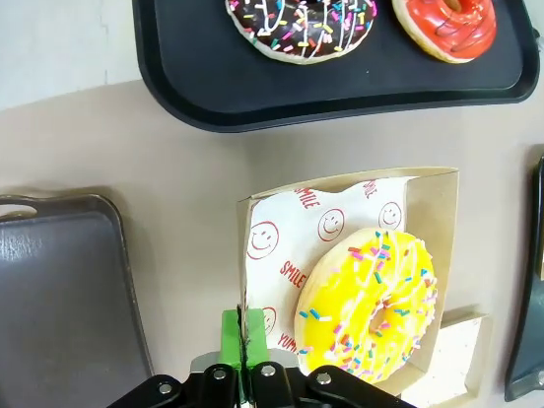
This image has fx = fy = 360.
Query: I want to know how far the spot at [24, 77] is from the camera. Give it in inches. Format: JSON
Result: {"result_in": 11.9}
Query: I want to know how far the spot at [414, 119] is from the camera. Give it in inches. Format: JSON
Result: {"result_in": 14.1}
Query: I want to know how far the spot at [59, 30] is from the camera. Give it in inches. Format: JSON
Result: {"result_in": 11.9}
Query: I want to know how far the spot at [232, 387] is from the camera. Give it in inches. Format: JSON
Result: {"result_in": 3.6}
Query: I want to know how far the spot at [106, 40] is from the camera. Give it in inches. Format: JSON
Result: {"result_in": 12.3}
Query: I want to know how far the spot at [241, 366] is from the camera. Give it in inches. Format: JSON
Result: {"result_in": 4.4}
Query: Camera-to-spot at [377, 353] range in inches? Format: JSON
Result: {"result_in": 6.7}
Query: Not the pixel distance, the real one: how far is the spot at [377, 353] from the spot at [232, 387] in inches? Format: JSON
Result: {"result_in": 4.2}
